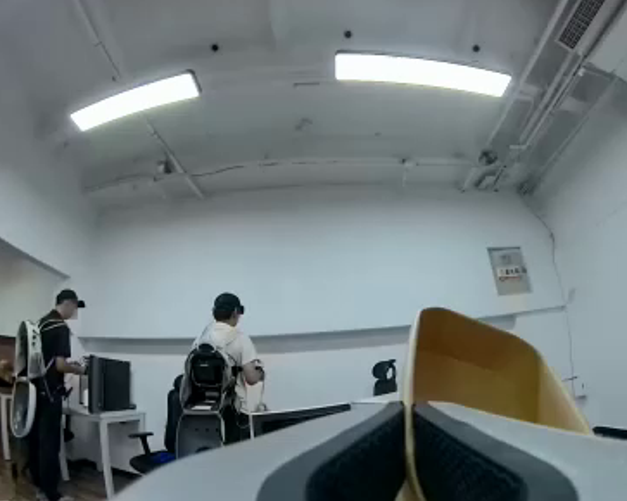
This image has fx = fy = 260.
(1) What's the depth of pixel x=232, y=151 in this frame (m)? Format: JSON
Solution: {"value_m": 2.84}
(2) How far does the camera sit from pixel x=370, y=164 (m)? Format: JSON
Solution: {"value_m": 2.53}
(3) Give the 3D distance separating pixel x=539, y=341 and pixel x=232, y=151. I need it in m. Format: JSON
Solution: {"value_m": 3.81}
